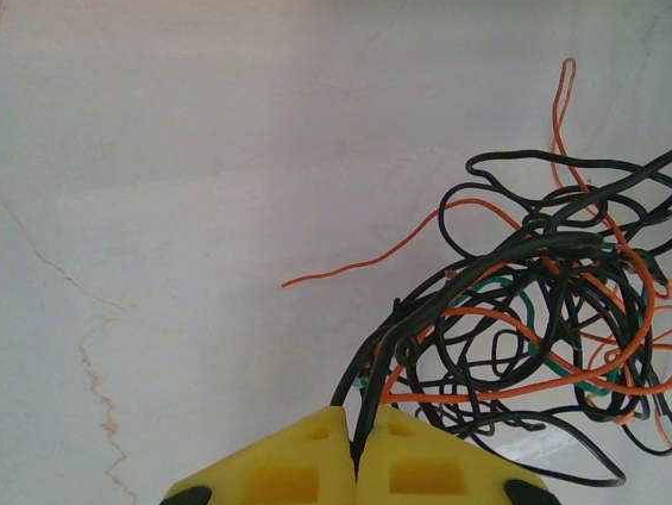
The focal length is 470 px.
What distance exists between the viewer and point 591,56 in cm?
28.8

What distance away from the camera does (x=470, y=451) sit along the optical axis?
7.2cm

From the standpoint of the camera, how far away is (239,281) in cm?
23.7

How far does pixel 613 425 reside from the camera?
0.873 ft

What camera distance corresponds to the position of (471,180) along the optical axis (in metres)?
0.265

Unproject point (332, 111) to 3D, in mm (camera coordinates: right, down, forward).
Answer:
(-2, -76, 254)

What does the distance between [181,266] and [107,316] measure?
4.1 centimetres

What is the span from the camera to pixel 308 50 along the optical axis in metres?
0.255

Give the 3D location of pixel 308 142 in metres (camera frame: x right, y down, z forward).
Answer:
(-0.014, -0.058, 0.250)

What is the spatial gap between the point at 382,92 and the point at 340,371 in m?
0.153

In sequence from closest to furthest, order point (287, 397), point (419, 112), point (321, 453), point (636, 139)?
point (321, 453) < point (287, 397) < point (419, 112) < point (636, 139)

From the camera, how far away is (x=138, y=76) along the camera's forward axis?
23.8 centimetres

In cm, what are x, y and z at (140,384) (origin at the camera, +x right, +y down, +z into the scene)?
(-9.3, 6.3, 22.5)

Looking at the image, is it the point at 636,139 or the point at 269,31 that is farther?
the point at 636,139

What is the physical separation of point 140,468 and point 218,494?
190 millimetres

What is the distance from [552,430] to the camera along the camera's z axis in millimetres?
260

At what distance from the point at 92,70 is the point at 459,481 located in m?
0.250

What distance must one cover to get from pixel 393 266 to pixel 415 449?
18.2cm

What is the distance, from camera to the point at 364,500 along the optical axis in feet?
0.197

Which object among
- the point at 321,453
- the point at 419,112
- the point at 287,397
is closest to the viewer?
the point at 321,453

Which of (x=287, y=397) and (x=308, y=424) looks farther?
(x=287, y=397)

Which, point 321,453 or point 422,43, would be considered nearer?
point 321,453

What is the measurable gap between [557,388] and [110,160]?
0.269m
